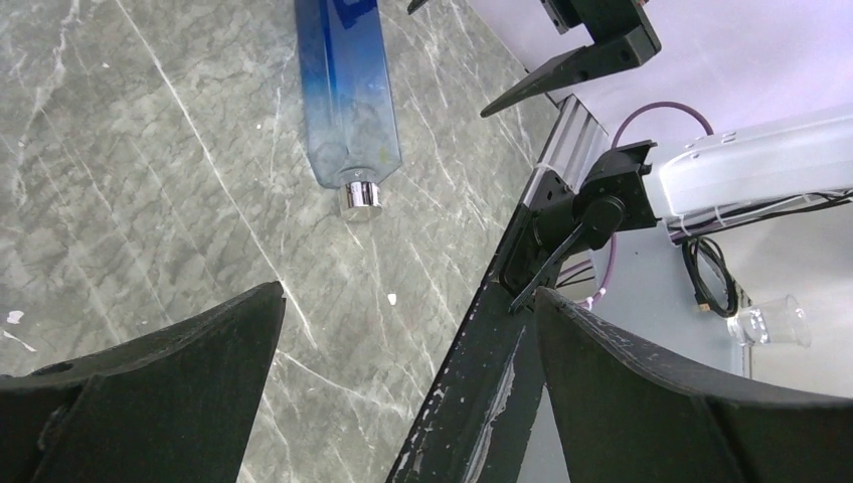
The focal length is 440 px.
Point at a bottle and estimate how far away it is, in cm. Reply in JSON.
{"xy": [350, 126], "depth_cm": 35.1}
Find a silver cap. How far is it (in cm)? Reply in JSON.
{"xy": [359, 191], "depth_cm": 34.0}
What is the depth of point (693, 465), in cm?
6.2
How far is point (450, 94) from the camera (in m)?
0.514
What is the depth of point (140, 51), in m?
0.320
